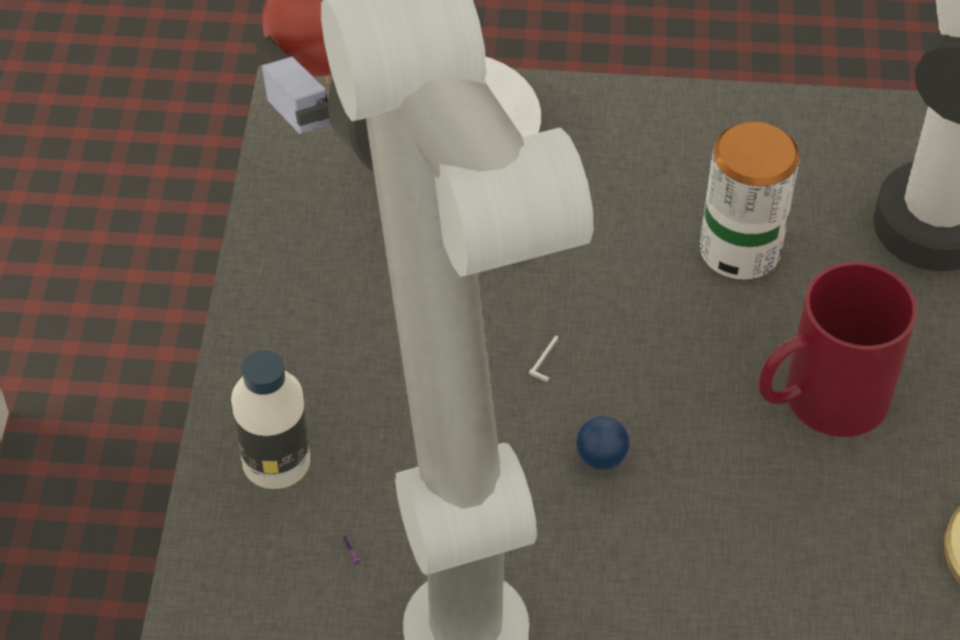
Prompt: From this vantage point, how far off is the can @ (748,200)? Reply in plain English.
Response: Close to 4.9 ft.

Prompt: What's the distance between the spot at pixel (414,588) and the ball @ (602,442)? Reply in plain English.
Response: The distance is about 0.6 ft.

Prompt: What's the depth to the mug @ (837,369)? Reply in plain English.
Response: It's roughly 4.6 ft from the lens.

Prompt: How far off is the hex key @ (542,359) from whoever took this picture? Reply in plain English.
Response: Close to 5.0 ft.

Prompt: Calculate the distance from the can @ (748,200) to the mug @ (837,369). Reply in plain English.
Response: roughly 0.5 ft

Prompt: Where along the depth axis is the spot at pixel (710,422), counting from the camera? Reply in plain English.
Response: That's 4.9 ft.

